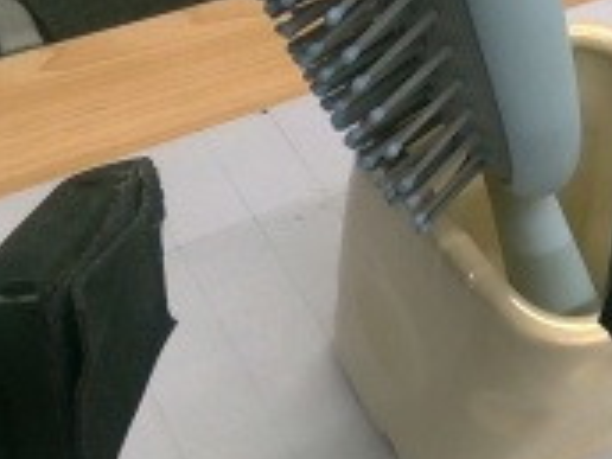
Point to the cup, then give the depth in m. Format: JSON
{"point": [485, 375], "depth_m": 0.157}
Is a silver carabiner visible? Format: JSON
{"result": false}
